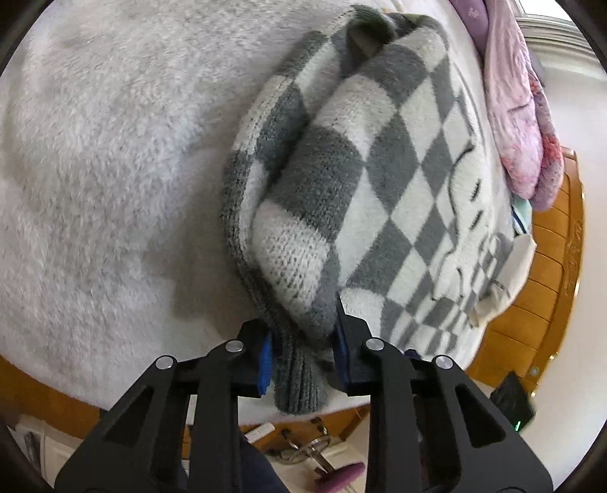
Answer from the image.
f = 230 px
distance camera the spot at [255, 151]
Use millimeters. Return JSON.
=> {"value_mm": 93}
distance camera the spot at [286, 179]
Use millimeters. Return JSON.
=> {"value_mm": 97}
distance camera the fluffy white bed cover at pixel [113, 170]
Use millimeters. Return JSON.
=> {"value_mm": 70}
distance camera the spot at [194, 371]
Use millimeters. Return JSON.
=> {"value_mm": 65}
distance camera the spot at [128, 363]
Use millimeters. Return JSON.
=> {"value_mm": 88}
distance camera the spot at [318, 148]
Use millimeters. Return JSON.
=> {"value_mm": 96}
